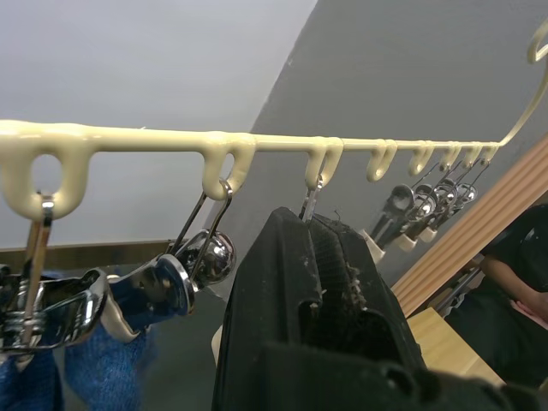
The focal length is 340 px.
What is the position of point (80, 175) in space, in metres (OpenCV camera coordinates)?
(-0.043, -0.006, 0.073)

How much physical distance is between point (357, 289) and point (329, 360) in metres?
0.019

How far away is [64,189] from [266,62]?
3.234 ft

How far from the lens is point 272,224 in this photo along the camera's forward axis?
82 millimetres

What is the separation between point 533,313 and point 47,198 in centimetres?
120.7

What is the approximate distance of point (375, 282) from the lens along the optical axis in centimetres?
6.9

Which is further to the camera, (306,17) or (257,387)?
(306,17)

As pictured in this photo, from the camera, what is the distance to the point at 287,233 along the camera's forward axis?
0.250 ft

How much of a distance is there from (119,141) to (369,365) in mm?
69

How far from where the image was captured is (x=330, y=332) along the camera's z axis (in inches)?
2.55

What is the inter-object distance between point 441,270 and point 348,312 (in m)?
0.508

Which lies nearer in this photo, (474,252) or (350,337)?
(350,337)

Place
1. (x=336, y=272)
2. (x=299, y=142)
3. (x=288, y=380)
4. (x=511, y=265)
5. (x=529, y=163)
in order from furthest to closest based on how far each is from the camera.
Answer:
(x=511, y=265) > (x=529, y=163) > (x=299, y=142) > (x=336, y=272) > (x=288, y=380)

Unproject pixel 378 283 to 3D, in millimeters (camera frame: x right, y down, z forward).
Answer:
(22, 16, 69)

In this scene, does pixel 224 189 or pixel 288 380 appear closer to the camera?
pixel 288 380

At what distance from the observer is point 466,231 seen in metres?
0.462

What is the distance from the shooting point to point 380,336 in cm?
6.2

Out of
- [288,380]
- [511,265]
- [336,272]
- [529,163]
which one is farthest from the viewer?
[511,265]

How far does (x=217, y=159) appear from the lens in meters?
0.086

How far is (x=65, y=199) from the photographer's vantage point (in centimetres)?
7.6

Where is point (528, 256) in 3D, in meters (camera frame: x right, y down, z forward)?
(0.727, 0.147, 0.941)

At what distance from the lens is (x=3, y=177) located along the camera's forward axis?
0.212 feet
